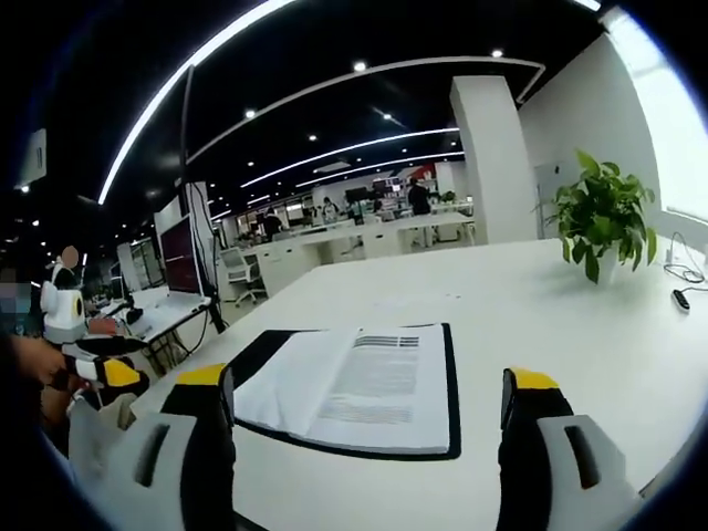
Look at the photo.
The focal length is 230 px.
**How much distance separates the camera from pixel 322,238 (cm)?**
Its depth is about 280.7 centimetres.

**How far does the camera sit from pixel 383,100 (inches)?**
About 125.1 inches.

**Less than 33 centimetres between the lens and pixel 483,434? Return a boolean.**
True

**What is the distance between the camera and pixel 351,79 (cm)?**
Its depth is about 220.3 centimetres.

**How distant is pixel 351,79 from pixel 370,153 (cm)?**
Best guess: 333.7 centimetres.

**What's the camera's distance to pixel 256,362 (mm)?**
It's roughly 460 millimetres from the lens.

